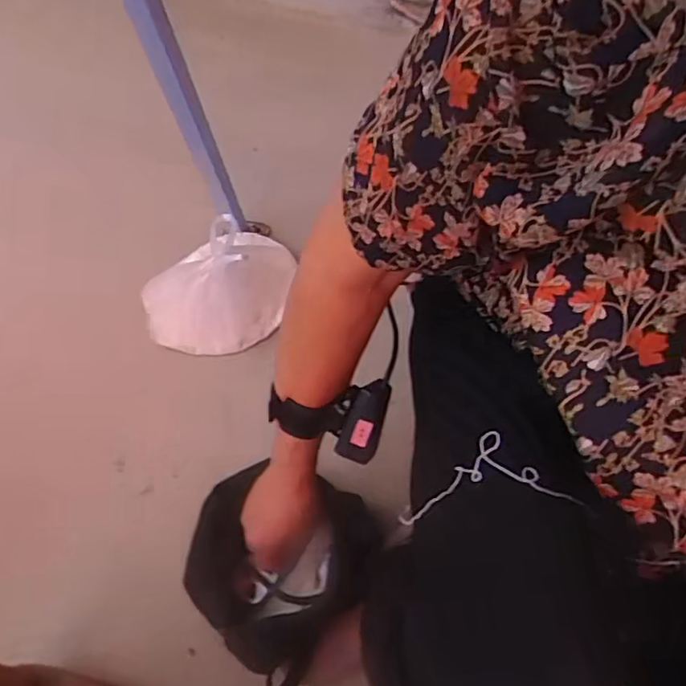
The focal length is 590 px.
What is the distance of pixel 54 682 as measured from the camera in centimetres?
61.1

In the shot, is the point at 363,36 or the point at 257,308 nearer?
the point at 257,308

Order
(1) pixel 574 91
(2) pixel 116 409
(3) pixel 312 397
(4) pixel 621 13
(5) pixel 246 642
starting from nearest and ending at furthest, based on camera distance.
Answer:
(4) pixel 621 13, (1) pixel 574 91, (3) pixel 312 397, (5) pixel 246 642, (2) pixel 116 409

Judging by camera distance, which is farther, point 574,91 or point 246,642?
point 246,642

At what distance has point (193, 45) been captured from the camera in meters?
1.048

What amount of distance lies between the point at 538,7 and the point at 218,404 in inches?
27.06

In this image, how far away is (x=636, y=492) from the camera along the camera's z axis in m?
0.285

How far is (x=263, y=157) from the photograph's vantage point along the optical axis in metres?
1.020

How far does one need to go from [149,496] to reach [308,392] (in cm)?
42.1

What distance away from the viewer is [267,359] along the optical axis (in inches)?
32.84

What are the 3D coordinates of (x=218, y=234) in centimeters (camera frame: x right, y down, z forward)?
(-18.6, -16.2, 88.0)

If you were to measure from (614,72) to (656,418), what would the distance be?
150 millimetres

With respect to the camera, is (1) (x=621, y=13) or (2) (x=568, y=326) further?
(2) (x=568, y=326)

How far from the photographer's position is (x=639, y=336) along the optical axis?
253mm

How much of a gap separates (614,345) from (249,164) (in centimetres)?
85.9

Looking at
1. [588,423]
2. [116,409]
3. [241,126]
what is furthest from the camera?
[241,126]

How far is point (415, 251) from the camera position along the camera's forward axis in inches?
13.58

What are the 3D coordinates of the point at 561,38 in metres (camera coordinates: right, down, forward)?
(0.075, -0.105, 0.202)

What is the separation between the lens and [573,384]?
27.8 cm

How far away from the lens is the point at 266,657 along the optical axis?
1.962 ft

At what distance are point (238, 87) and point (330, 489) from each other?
730 mm

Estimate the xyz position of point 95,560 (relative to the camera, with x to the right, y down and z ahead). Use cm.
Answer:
(-30.4, 26.8, 72.2)

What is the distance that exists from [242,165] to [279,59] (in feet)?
0.763
